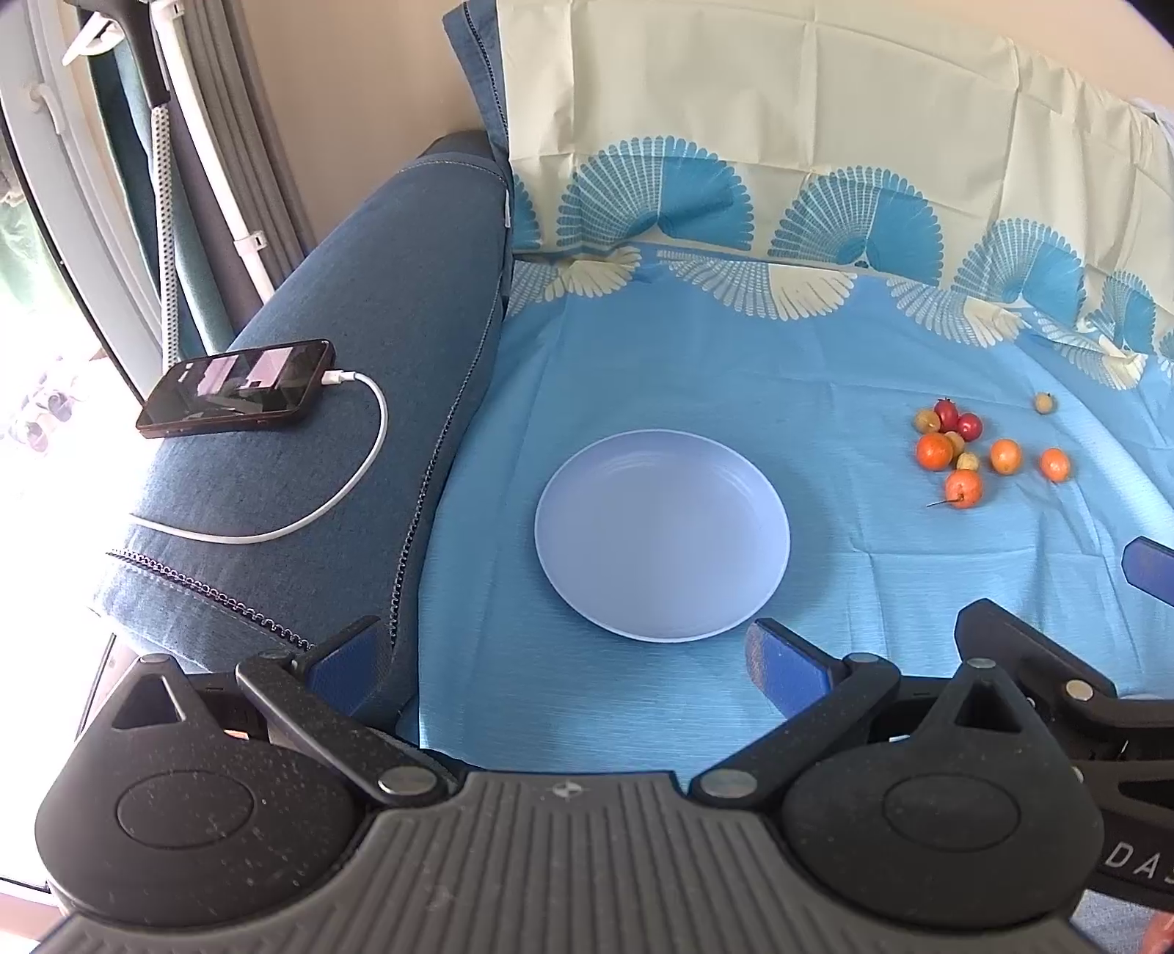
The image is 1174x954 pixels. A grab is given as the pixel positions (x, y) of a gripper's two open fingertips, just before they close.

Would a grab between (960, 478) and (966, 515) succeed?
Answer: Yes

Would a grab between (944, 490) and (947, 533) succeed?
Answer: No

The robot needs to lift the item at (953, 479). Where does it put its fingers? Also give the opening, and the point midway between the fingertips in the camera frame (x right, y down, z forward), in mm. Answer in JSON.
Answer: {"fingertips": [[932, 503], [988, 494]], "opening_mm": 79, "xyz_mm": [372, 7, 426]}

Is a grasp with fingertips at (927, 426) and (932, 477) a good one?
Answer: Yes

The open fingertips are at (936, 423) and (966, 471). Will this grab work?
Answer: Yes

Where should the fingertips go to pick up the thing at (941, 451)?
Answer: [[936, 426], [961, 472]]

